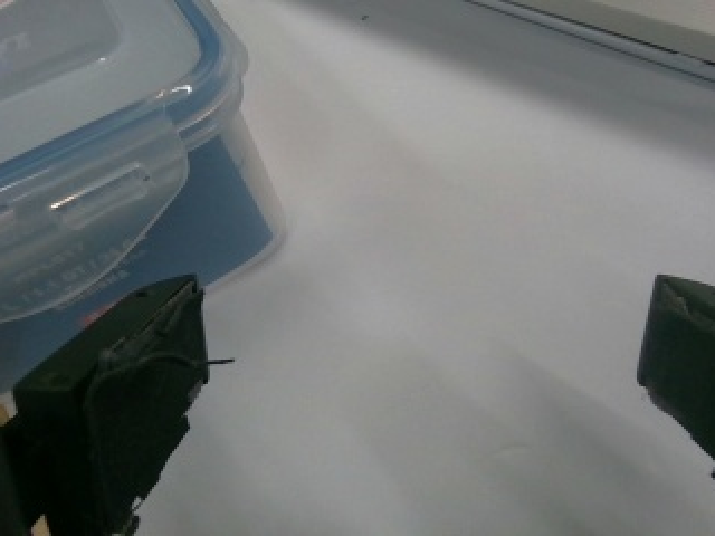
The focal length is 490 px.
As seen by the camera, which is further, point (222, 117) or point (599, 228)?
point (599, 228)

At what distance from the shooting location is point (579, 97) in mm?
180

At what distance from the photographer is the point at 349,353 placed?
0.142 m

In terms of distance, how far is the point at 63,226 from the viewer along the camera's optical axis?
4.04 inches

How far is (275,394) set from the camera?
139mm

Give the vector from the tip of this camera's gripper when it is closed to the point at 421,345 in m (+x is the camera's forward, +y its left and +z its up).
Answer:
(0.027, -0.004, -0.016)

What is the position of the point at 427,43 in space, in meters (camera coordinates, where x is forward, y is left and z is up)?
(0.215, -0.032, 0.100)

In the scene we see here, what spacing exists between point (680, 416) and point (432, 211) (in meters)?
0.100

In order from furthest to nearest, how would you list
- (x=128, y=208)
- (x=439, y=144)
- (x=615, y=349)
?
(x=439, y=144) → (x=615, y=349) → (x=128, y=208)

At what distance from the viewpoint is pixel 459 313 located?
142 millimetres

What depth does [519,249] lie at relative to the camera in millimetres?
150

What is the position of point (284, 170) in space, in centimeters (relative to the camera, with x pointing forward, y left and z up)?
(18.7, 2.7, 3.7)

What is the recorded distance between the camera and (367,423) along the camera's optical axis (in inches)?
5.11

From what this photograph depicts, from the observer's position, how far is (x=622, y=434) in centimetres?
11.6

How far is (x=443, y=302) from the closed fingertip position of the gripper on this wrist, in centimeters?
3.5

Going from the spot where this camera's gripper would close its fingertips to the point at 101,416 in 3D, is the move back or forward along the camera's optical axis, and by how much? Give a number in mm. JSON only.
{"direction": "back", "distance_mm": 51}

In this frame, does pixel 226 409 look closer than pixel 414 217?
Yes

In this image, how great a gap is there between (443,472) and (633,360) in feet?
0.190

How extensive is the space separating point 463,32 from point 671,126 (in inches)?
3.84

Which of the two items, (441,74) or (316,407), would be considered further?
(441,74)

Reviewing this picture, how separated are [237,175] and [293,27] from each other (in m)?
0.142

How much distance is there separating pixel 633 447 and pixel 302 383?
0.284ft

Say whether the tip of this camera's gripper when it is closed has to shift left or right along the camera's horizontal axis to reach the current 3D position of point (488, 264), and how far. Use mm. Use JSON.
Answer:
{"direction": "right", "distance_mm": 27}

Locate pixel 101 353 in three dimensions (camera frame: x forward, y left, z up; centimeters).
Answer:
(6.5, 3.4, -1.1)

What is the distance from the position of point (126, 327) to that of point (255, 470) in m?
0.072

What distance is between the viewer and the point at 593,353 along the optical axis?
128 millimetres

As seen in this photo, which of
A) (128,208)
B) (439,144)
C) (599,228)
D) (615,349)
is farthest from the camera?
(439,144)
